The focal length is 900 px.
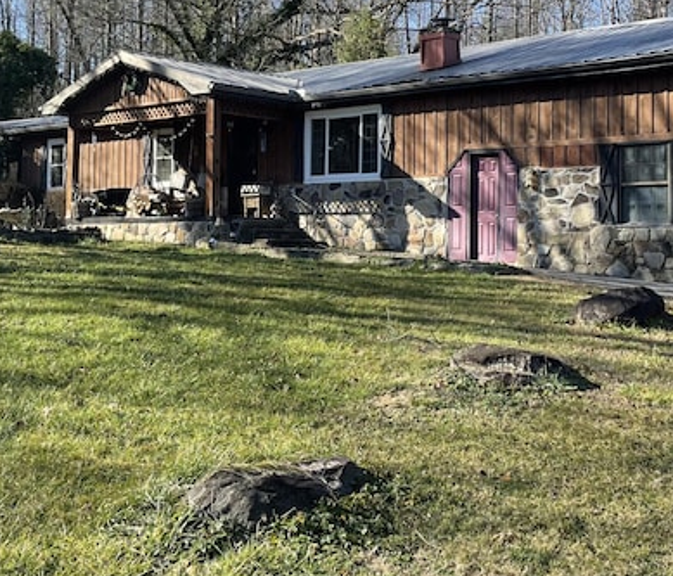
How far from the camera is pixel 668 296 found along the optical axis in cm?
1106

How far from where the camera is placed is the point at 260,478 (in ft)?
13.2

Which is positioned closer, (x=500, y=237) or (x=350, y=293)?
(x=350, y=293)

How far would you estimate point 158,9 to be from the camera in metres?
32.8

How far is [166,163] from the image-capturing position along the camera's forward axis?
20.1m

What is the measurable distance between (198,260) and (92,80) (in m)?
7.90

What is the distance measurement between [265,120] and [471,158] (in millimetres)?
4585

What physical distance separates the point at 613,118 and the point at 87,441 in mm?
10785

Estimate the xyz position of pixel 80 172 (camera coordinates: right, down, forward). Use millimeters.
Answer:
(-6194, -2810, 21712)

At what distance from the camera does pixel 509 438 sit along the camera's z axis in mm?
5063

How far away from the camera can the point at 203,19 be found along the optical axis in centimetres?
2768

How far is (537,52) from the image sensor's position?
15.7 m

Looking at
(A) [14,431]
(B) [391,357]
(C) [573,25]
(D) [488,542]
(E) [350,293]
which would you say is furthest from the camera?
(C) [573,25]

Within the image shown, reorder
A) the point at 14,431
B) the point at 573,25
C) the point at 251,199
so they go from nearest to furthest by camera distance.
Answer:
the point at 14,431
the point at 251,199
the point at 573,25

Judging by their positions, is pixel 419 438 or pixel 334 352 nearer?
pixel 419 438

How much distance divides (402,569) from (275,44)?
27905 mm

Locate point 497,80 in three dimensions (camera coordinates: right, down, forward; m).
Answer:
(2.60, -3.36, 14.40)

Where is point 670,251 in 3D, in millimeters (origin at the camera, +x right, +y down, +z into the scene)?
(4822, -527, 12917)

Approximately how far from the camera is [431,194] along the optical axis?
15.7 metres

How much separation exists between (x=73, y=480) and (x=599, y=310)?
5837mm

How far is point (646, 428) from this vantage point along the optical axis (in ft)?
17.4

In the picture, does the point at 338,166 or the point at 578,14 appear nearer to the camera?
the point at 338,166

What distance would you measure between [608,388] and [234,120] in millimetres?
13957
